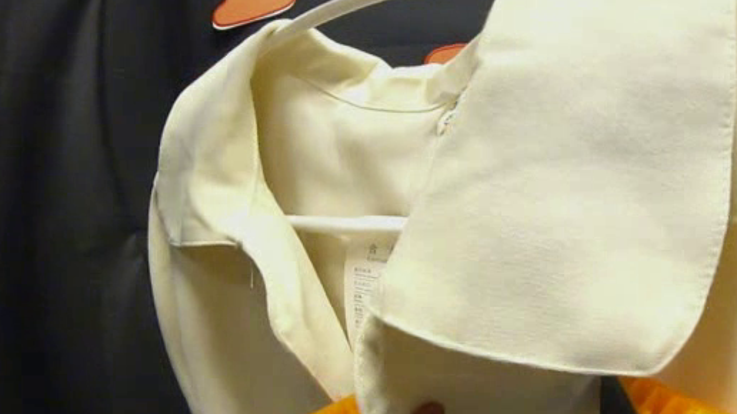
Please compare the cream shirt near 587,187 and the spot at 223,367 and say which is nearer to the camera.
The cream shirt near 587,187.
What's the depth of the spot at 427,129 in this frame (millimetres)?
About 196 mm.
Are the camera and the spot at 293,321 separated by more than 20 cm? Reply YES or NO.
NO.
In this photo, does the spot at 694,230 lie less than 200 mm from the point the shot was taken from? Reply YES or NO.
YES.
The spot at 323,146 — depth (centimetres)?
About 20.7 cm.
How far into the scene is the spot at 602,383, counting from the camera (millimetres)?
About 121 mm.
